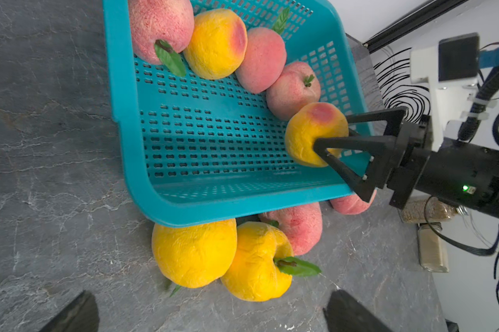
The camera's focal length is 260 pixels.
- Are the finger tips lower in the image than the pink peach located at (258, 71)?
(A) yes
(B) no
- A
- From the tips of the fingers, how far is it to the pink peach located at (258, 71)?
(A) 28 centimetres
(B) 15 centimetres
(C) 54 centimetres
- A
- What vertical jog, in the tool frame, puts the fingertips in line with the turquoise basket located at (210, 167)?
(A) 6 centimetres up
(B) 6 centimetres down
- B
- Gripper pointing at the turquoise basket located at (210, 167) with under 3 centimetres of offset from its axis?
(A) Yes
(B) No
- B
